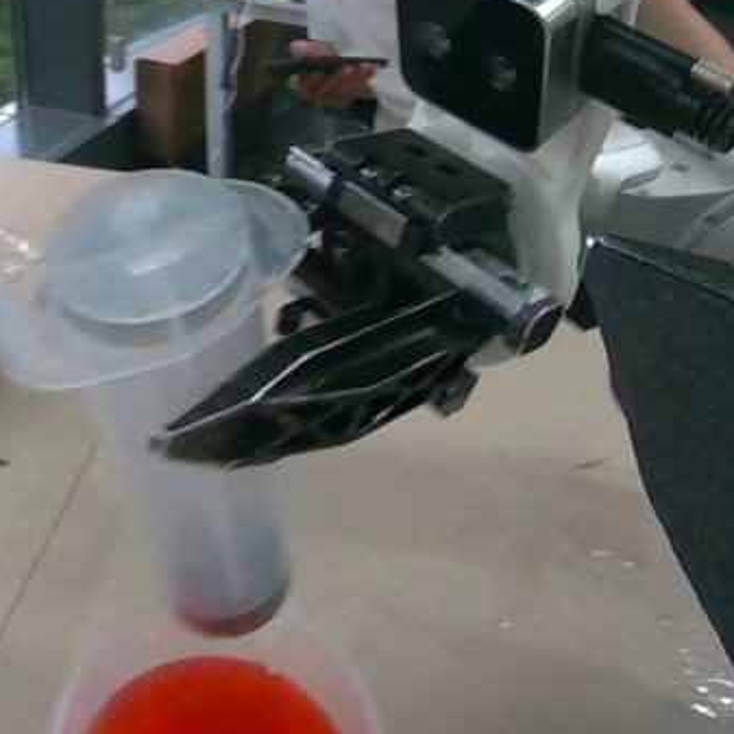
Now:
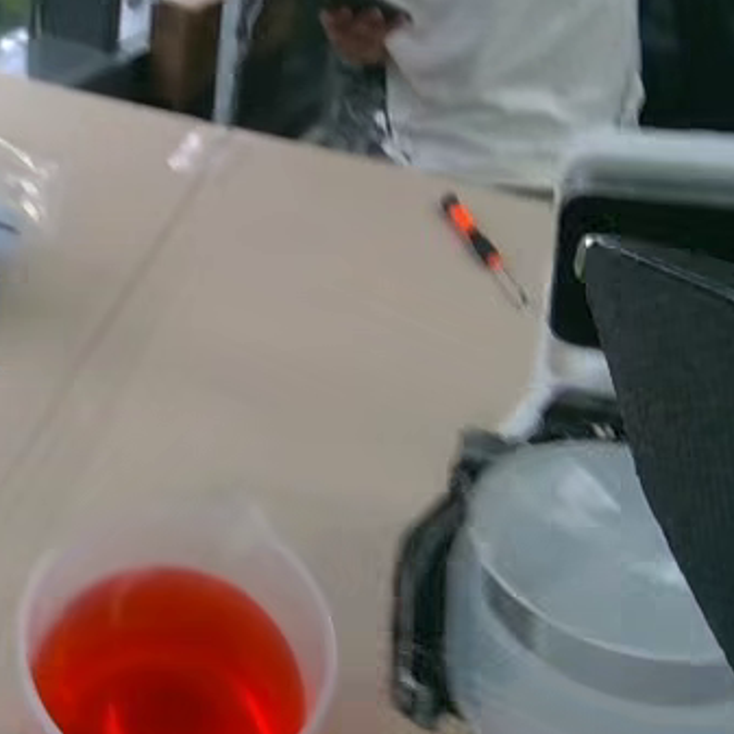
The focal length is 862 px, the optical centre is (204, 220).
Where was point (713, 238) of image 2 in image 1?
hidden
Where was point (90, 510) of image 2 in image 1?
[118, 600]
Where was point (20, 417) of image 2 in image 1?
[39, 508]
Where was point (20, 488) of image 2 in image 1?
[46, 585]
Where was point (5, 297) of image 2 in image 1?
[14, 384]
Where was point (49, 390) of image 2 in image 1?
[66, 478]
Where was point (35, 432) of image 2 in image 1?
[56, 523]
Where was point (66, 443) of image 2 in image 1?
[88, 531]
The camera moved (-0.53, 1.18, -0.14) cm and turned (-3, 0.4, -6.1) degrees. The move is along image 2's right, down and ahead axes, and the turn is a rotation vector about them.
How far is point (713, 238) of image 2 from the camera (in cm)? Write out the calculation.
Match in image 1: hidden, so can't triangulate
Depth by eye ≈ 16.5 cm
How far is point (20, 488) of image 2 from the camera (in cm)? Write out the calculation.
Match in image 1: (46, 585)
Lens distortion: small
With the camera's turn undone = (46, 585) rotated by (3, -0.4, 6.1) degrees = (8, 515)
Shift in y = 515 − 488 = 27 px
Pixels from centre = 515 − 220 = 295 px
Depth = (focal length × move down − pixels from centre × move ahead) / shift = (862 × 1.18 − 295 × (-0.14)) / 27 = (1017.16 − (-41.3)) / 27 = 1058.46 / 27 = 39.2 cm
